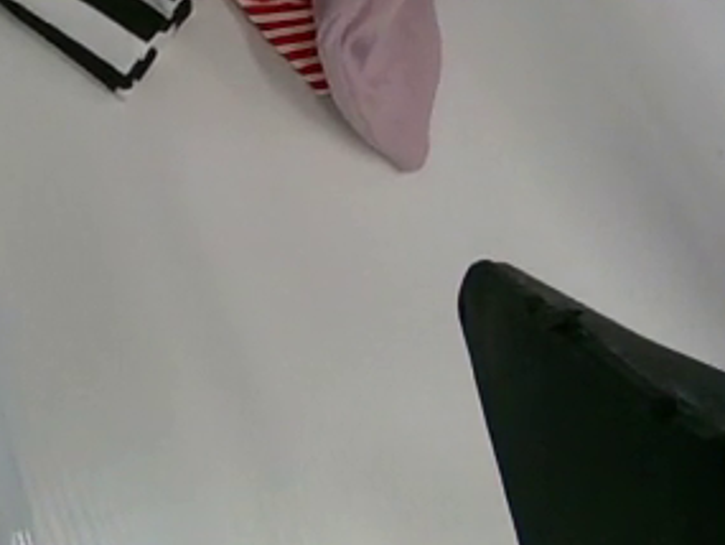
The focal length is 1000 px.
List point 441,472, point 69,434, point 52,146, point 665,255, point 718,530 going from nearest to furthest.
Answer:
point 718,530, point 69,434, point 52,146, point 441,472, point 665,255

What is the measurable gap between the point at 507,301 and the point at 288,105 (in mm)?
404

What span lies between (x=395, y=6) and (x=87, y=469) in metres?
0.274

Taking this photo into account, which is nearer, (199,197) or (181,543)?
(181,543)

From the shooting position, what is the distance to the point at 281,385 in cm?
47.6

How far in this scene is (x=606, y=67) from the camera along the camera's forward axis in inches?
25.31

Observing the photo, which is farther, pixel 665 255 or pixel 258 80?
pixel 665 255

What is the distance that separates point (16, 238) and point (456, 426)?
0.233 m

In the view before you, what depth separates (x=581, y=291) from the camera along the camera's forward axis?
0.575 m

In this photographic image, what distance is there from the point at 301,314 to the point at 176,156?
99mm

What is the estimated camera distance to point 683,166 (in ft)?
2.109

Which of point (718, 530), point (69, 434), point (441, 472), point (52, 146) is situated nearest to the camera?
point (718, 530)

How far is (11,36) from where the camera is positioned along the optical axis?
46.4 cm

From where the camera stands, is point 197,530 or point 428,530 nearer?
point 197,530

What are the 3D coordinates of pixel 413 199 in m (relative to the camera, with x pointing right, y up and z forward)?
(0.026, 0.040, 0.543)

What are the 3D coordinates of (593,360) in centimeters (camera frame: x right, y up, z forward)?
(2.4, -0.9, 11.1)

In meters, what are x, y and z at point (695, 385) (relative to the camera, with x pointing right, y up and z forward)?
(0.032, -0.010, 0.104)

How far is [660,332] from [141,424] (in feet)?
0.995

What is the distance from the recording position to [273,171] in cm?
50.9

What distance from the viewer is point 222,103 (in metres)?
0.508

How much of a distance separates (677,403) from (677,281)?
533mm

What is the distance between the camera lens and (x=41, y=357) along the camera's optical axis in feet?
1.400

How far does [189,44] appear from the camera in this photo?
0.510m
